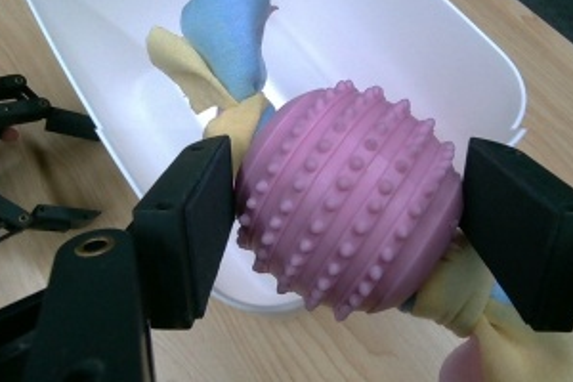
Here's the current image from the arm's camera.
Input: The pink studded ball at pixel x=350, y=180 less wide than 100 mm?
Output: Yes
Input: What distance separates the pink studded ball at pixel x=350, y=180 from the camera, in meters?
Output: 0.086
